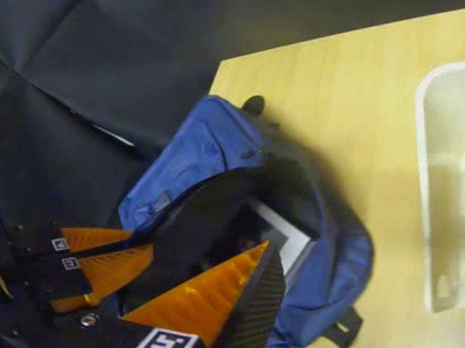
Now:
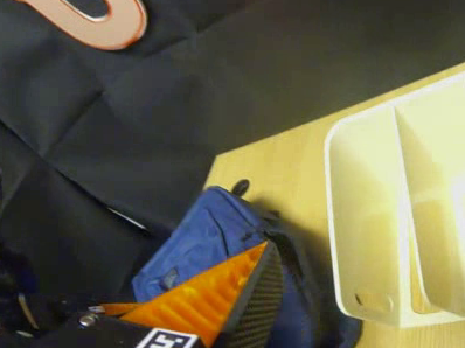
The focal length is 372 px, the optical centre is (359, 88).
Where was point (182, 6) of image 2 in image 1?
out of view
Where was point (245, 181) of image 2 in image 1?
[259, 98]
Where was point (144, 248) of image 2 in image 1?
[132, 169]
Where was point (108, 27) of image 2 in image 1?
out of view
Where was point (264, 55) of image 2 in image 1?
out of view
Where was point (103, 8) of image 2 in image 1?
out of view
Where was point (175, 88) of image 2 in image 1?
out of view
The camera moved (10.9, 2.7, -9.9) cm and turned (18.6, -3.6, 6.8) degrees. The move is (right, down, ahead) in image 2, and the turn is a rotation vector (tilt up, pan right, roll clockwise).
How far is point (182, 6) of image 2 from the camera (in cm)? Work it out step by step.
Same point in image 1: out of view, so can't triangulate
Depth ≈ 49.2 cm
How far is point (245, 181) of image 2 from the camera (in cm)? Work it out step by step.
Same point in image 1: (259, 98)
Lens distortion: too large to triangulate
Depth ≈ 73.6 cm
